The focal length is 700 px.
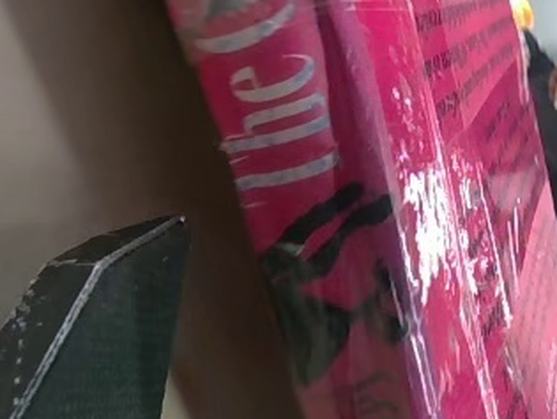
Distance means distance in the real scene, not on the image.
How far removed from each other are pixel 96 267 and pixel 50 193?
2.6cm

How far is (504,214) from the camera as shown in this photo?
142 millimetres

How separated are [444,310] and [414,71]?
0.112ft

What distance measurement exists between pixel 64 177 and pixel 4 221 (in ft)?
0.046

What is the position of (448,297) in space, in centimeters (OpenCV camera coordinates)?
(2.5, 1.3, 9.9)

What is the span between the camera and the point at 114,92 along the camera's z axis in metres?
0.117

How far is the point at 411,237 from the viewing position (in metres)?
0.089

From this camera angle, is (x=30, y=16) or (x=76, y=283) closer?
(x=76, y=283)

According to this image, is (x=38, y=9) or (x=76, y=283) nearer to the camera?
(x=76, y=283)

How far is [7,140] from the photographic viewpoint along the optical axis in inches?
3.72

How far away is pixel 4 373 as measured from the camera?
0.065 meters

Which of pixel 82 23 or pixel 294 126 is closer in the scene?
pixel 294 126

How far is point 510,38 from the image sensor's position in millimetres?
181

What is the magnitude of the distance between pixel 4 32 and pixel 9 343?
1.92 inches

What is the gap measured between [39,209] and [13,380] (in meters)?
0.036

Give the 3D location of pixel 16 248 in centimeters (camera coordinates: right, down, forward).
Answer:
(-3.2, 0.5, 9.1)

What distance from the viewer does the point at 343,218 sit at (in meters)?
0.087

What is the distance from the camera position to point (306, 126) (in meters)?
0.085

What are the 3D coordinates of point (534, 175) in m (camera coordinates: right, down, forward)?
(0.070, -0.009, 0.183)

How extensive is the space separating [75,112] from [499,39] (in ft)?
0.356

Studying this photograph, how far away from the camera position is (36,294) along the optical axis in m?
0.076
